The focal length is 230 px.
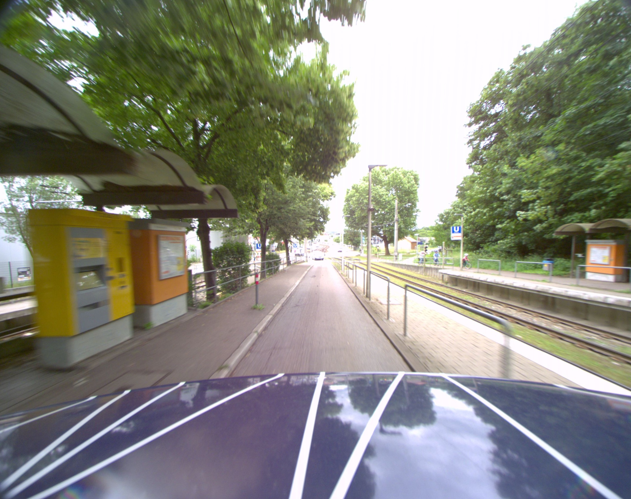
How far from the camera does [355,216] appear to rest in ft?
187

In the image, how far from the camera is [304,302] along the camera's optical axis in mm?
7830

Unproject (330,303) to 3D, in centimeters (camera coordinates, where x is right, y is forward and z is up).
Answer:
(56, 812, -190)

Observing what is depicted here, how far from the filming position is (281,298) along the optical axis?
27.0 feet

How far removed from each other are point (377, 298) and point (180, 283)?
6268mm

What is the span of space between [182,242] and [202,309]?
2.80 metres

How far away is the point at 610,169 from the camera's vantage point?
906 cm

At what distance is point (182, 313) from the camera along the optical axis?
17.3 feet

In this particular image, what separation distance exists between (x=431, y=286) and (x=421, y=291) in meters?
2.83

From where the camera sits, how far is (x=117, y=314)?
3.63m

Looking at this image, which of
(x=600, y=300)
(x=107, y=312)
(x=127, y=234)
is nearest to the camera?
(x=107, y=312)

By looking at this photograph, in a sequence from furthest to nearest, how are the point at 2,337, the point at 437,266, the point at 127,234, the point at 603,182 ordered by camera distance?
the point at 437,266, the point at 2,337, the point at 603,182, the point at 127,234

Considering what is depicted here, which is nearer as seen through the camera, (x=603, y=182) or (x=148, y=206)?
(x=148, y=206)

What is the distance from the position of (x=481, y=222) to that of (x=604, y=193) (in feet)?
29.1

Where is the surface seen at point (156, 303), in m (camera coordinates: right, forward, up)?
(-2.95, 4.42, -1.00)

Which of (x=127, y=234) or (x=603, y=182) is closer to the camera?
(x=127, y=234)

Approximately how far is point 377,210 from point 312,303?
43.2 meters

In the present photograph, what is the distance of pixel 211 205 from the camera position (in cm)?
499

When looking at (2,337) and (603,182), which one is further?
(2,337)

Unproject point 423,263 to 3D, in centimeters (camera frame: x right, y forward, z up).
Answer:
(1211, 2566, -156)

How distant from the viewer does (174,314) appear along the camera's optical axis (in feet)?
16.4

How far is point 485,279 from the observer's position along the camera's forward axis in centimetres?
1394

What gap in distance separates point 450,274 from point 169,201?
18.3 meters
